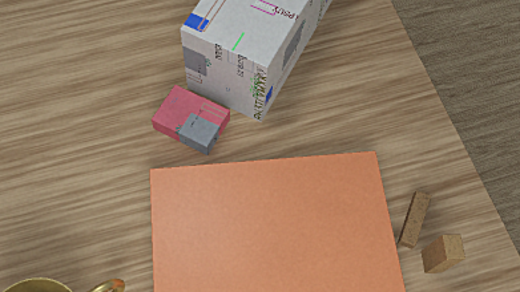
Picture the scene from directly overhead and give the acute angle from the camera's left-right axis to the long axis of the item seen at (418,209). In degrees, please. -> 68
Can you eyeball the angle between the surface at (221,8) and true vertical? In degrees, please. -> 90
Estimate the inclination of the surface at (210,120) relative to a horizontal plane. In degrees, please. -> 0
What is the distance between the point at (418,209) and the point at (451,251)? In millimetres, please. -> 81
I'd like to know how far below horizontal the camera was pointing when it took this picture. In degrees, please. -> 63
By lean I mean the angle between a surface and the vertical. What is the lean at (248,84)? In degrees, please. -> 0
